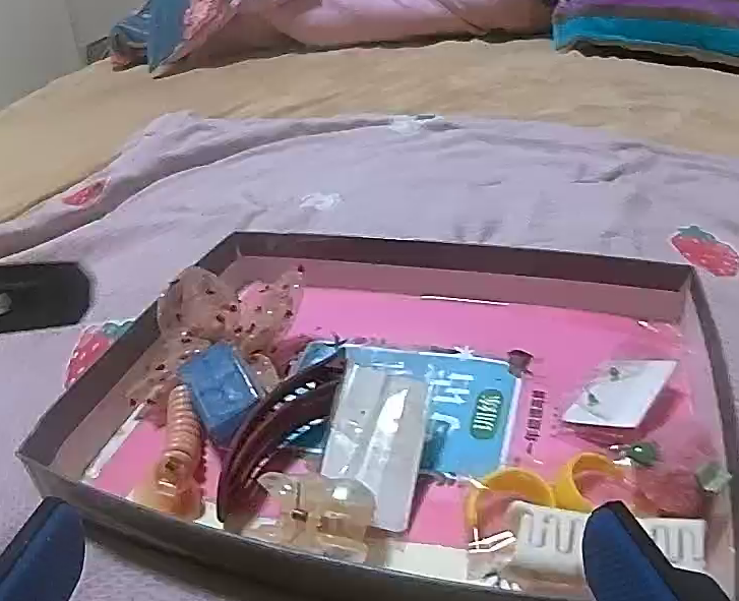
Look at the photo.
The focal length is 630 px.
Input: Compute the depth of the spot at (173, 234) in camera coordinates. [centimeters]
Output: 48.7 cm
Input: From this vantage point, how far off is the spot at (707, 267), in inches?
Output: 15.2 in
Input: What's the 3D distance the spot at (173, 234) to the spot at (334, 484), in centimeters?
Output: 32.1 cm
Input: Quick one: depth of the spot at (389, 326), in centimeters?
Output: 36.8 cm
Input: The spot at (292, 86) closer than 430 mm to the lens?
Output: no
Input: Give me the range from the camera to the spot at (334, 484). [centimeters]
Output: 22.9 cm
